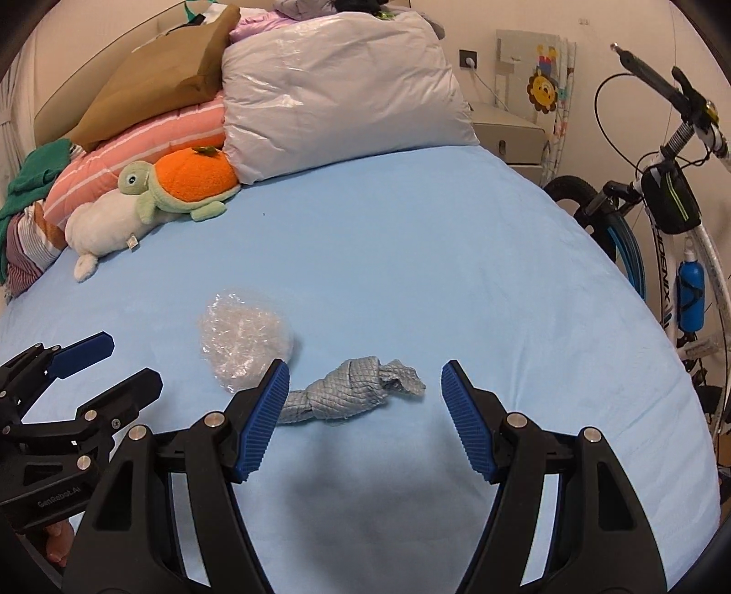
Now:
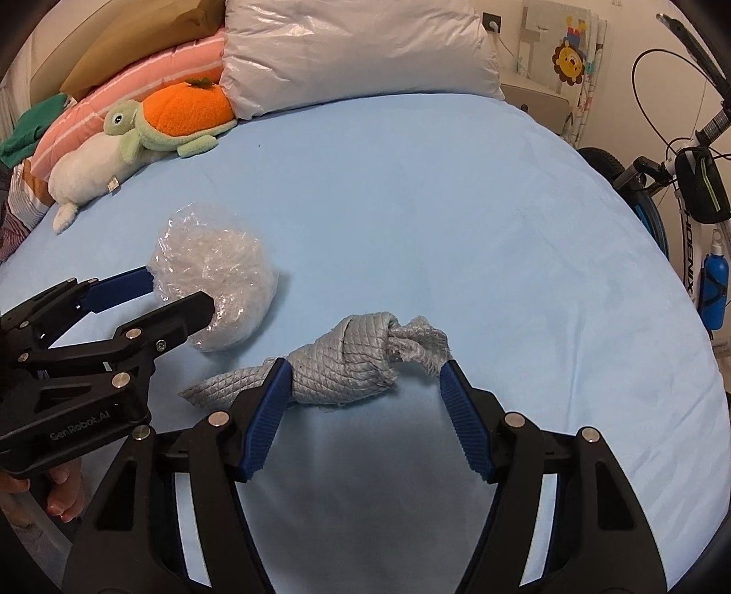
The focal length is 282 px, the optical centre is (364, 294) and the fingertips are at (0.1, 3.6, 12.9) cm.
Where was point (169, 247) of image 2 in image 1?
[215, 314]
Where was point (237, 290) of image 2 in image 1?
[261, 353]
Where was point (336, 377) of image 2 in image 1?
[346, 397]
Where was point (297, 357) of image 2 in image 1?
[316, 386]
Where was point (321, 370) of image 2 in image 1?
[335, 393]
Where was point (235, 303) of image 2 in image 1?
[260, 362]
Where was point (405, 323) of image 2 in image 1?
[385, 364]
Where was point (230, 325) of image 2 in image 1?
[256, 376]
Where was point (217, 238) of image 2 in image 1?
[250, 312]
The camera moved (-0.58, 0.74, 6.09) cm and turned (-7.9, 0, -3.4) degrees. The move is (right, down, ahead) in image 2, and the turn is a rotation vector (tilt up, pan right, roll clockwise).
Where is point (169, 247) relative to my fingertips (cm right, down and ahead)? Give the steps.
Match in image 1: (215, 314)
Lens distortion: too large to triangulate
Depth by eye ≈ 11.2 cm
Right of the camera ≈ -9.5 cm
Down from the camera ≈ -2.3 cm
From the fingertips = (right, down, depth) − fingertips = (-9.5, -2.3, 11.2) − (0.1, 3.6, 12.9) = (-9.6, -5.9, -1.7) cm
Between the fingers? no
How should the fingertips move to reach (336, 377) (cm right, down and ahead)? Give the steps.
Match in image 1: (346, 397)
Lens distortion: too large to triangulate
Depth by eye ≈ 11.0 cm
Right of the camera ≈ -1.2 cm
Down from the camera ≈ 3.4 cm
From the fingertips = (right, down, depth) − fingertips = (-1.2, 3.4, 11.0) − (0.1, 3.6, 12.9) = (-1.3, -0.2, -1.9) cm
Between the fingers? yes
